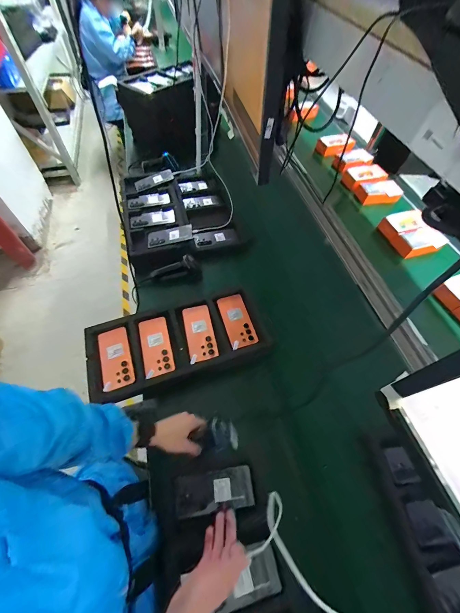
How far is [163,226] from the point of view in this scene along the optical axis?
98.2 centimetres

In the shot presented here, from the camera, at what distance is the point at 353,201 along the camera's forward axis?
1275mm

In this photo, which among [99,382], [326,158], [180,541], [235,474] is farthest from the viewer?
[326,158]

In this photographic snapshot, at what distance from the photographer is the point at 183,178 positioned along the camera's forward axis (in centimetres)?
119.4

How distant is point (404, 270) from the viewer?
109.4 cm

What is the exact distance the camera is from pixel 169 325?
0.751m

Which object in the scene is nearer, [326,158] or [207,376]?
[207,376]

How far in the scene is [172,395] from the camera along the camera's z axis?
64.7cm

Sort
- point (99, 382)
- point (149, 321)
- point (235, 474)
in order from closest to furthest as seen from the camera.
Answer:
point (235, 474) < point (99, 382) < point (149, 321)

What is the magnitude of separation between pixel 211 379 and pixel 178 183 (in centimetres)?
93.9

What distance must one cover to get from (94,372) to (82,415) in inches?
9.94

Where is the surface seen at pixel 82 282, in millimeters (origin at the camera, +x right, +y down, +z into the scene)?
(-1132, -183, 1957)

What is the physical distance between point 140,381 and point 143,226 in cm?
63.8

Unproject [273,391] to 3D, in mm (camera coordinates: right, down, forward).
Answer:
(121, 236, 711)

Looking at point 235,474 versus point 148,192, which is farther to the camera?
point 148,192

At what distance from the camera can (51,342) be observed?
190.4 centimetres

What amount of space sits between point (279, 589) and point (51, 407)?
512 mm

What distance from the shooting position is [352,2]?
33.6cm

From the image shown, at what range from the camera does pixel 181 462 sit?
58.6 cm

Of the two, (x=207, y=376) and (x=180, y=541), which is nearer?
(x=180, y=541)

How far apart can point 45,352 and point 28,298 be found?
1.357 feet

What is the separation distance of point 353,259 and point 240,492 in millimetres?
859

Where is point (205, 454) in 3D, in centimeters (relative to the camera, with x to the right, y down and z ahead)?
(-5.8, 34.9, 60.0)
